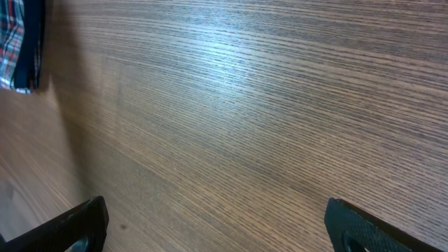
Tell me how much farther the gripper must advance to line up with the plaid cloth at pixel (16, 20).
[A] 297 millimeters
[B] 630 millimeters
A
Homework: in the wrist camera image, how far above or below the gripper axis is the plaid cloth at pixel (16, 20)?
[A] 74 millimeters up
[B] 74 millimeters down
A
You're trying to reach the plaid cloth at pixel (16, 20). Move left or right?
[A] left
[B] right
A
